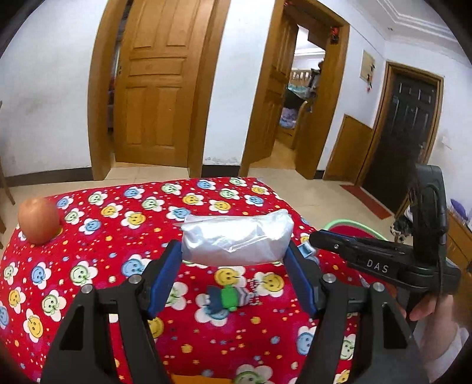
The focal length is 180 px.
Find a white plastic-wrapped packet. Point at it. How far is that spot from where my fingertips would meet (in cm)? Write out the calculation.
Where the fingertips would meet: at (233, 242), depth ≈ 13.1 cm
White plastic-wrapped packet: at (212, 240), depth ≈ 9.9 cm
Ahead = object depth - fingertip depth = 9.9 - 13.1 = -3.2 cm
Right of the fingertips ≈ -1.2 cm
Down from the fingertips ≈ -0.9 cm
Straight-line distance = sqrt(ahead^2 + right^2 + down^2) = sqrt((-3.2)^2 + (-1.2)^2 + (-0.9)^2) = 3.5 cm
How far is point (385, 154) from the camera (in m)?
1.836
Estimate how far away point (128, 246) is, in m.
0.198
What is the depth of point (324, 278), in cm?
6.9
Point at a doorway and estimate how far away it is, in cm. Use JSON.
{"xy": [302, 144], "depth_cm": 210.1}
